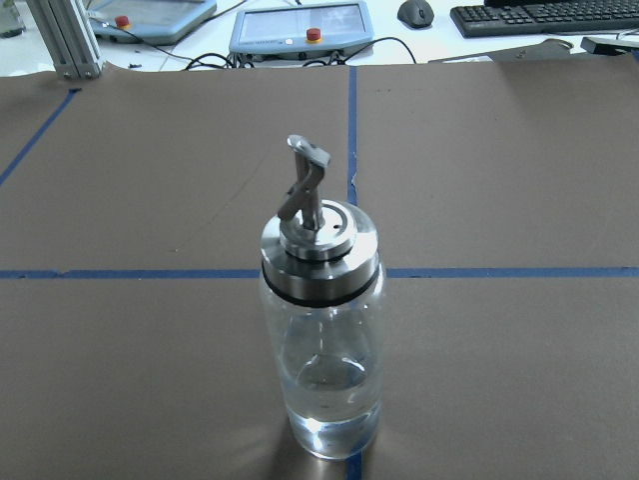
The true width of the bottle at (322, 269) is 2.2 inches.
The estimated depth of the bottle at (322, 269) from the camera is 7.3 inches.
